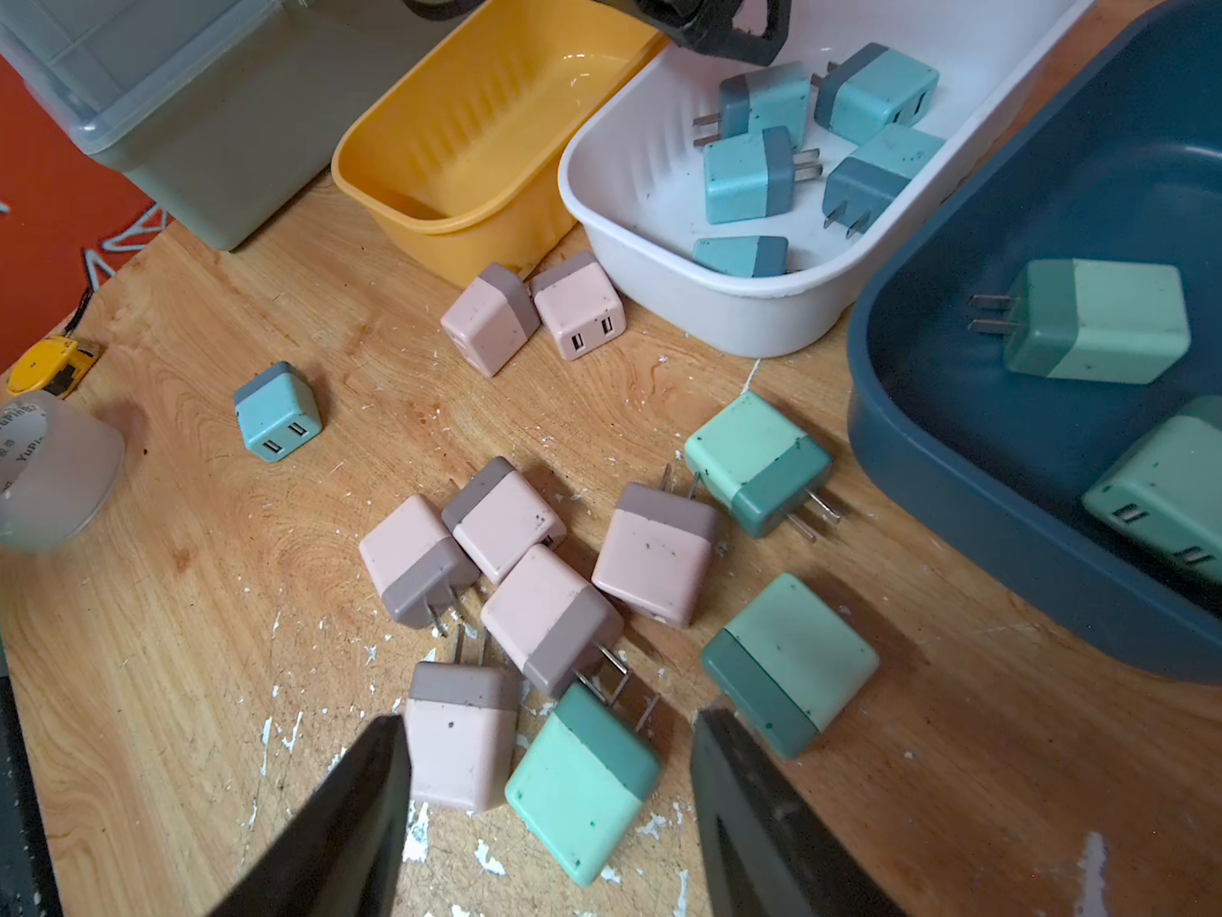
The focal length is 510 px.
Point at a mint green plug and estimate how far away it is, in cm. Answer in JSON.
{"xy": [582, 781], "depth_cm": 17.8}
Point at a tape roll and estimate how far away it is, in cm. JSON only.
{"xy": [32, 475], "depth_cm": 32.5}
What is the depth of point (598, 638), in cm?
20.2
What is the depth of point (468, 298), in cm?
28.3
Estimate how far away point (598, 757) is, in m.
0.180
